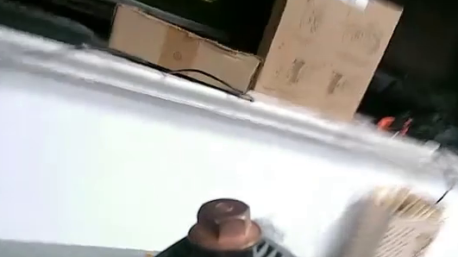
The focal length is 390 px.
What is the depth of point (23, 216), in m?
0.515
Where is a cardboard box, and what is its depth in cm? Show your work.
Location: (139, 34)
Edges: (113, 24), (253, 76)
Size in pixels = sqrt((253 - 113)^2 + (76 - 24)^2) = 149 px
Real size ≈ 20.9 cm
Distance = focal length * real size / size in pixels = 390 * 20.9 / 149 = 54.7 cm
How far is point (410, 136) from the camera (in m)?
0.727
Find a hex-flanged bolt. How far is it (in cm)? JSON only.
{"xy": [225, 228], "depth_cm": 11.8}
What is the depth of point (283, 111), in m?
0.583
